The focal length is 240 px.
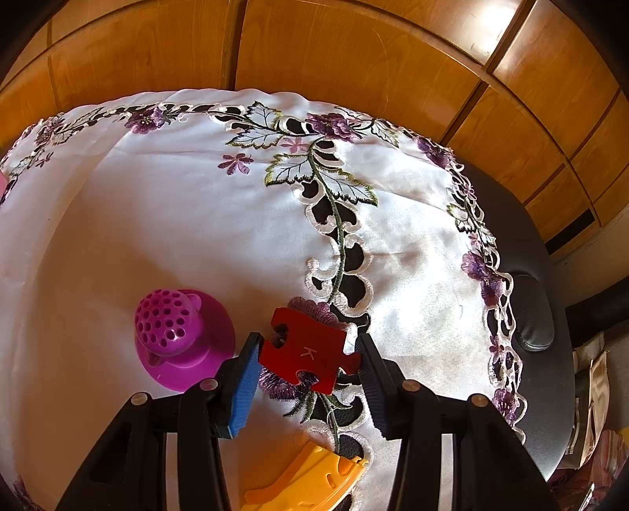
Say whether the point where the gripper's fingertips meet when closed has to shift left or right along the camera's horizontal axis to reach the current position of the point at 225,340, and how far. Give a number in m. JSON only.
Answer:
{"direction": "left", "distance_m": 0.045}

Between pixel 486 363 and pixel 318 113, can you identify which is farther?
pixel 318 113

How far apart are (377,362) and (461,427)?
0.150 ft

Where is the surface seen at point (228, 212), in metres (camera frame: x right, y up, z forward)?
(-0.054, 0.042, 0.154)

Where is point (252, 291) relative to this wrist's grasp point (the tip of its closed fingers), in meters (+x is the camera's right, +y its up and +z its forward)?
(-0.033, 0.027, 0.006)

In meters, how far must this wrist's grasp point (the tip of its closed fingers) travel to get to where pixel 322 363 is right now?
0.023

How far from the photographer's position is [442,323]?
6.13 inches

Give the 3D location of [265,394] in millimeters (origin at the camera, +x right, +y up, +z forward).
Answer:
(-22, -61, 110)

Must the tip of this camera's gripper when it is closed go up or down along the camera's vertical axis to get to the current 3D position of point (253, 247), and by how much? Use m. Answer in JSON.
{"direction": "up", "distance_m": 0.054}

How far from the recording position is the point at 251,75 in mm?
256

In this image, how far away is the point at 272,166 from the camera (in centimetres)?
18.0

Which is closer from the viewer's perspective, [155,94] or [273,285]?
[273,285]

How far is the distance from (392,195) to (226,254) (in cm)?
15.1

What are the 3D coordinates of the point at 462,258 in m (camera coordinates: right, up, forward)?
(0.143, 0.015, 0.192)

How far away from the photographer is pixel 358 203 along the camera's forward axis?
7.30 inches

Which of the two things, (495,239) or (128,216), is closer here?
(128,216)

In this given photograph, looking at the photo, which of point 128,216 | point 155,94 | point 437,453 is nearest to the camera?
point 437,453

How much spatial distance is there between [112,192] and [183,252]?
0.091 meters

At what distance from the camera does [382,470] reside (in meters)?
0.101

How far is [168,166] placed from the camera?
0.157m

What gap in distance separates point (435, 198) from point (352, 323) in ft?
0.565

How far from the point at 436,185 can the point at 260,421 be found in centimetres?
27.3

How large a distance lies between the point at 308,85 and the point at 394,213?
25.4cm

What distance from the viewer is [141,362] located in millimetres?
99

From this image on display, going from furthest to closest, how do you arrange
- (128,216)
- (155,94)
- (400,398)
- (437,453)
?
(155,94), (128,216), (400,398), (437,453)

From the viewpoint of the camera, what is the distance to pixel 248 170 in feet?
0.568

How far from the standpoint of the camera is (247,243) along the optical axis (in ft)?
0.484
